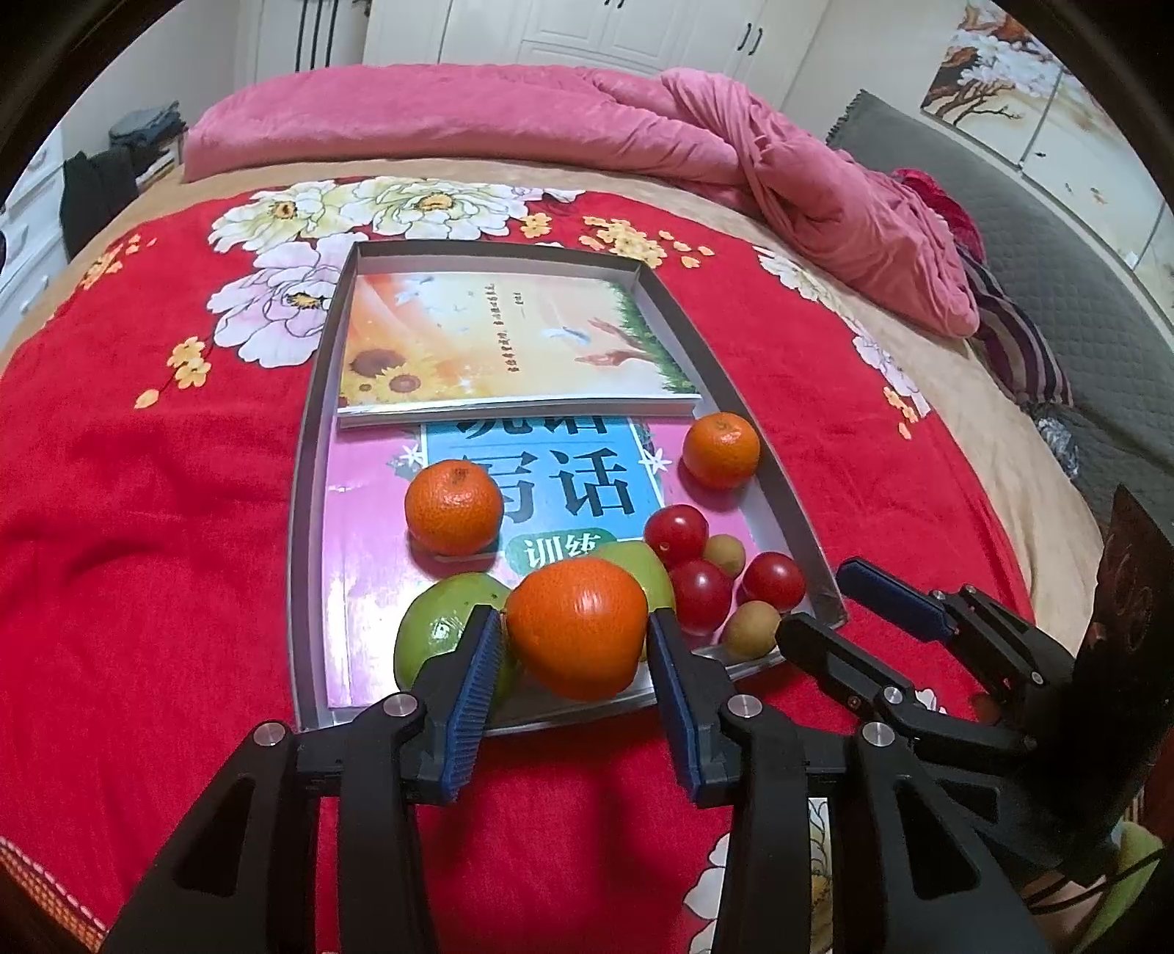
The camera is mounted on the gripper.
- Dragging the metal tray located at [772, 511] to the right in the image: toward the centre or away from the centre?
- away from the centre
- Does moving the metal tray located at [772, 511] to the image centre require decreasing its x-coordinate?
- yes
